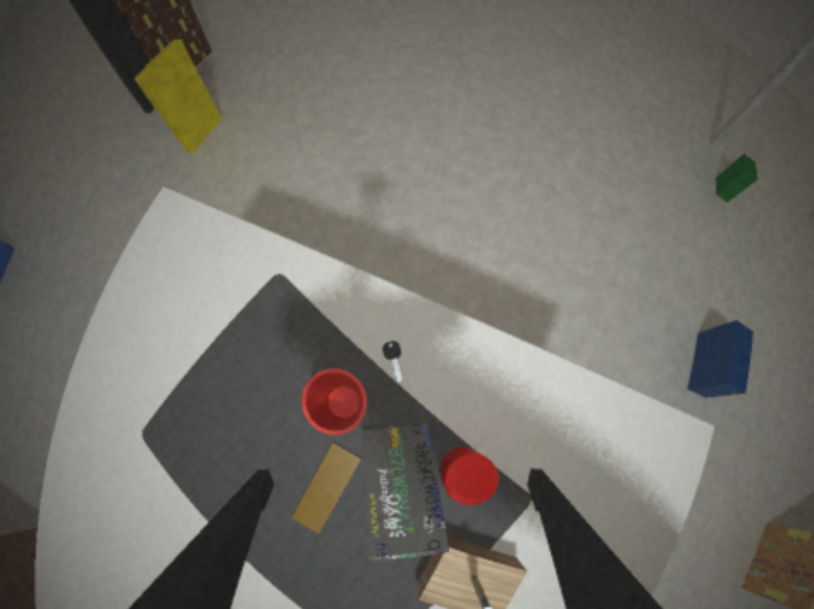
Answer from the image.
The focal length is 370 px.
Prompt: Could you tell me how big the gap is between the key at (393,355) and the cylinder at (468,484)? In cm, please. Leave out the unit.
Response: 8.6

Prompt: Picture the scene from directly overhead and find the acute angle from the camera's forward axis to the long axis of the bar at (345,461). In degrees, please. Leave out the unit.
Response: 28

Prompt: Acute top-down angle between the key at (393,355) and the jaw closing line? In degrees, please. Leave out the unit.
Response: 77

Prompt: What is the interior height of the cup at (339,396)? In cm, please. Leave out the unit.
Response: 5.0

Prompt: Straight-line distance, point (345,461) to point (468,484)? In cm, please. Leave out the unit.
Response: 12.5

